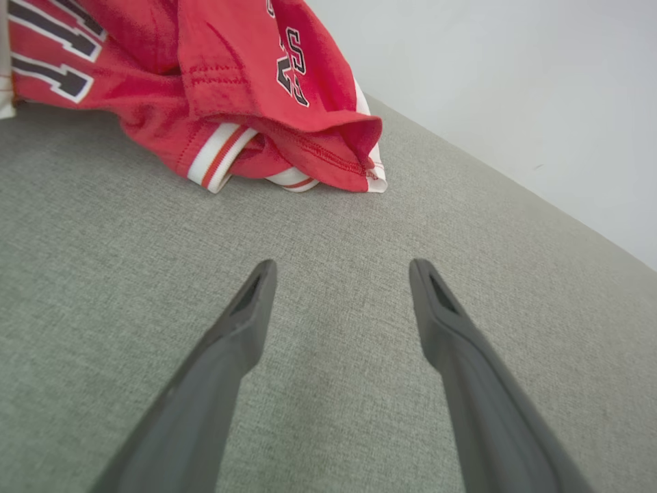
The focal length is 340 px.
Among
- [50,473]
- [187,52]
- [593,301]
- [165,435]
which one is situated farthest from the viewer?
[593,301]

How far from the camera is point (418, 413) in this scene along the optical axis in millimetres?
149

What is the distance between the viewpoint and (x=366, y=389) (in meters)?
0.15

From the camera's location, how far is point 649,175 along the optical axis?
0.54m

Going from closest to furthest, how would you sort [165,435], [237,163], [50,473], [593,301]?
[165,435]
[50,473]
[237,163]
[593,301]

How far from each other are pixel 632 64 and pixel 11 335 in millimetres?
712

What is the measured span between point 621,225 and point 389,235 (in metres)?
0.65

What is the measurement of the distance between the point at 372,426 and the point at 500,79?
546 mm

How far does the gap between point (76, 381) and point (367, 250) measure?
0.457 ft

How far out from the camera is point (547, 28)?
1.464 feet

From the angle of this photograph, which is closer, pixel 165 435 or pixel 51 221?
pixel 165 435

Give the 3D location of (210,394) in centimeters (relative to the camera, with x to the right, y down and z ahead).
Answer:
(-2.3, 2.9, 6.6)

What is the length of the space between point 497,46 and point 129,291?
1.855ft

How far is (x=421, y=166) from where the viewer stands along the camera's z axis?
0.29m

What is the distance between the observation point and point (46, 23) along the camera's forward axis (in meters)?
0.11

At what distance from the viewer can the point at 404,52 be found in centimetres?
49.8

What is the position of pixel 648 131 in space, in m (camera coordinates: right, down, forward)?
(0.512, -0.185, 0.498)

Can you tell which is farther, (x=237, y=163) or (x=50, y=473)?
(x=237, y=163)

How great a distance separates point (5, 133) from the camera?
0.15m

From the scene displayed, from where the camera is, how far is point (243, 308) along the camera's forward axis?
3.42 inches

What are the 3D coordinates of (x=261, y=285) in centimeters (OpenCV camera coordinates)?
(-1.9, 1.1, 9.3)

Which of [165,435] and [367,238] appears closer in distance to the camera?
[165,435]

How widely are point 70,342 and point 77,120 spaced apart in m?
0.12
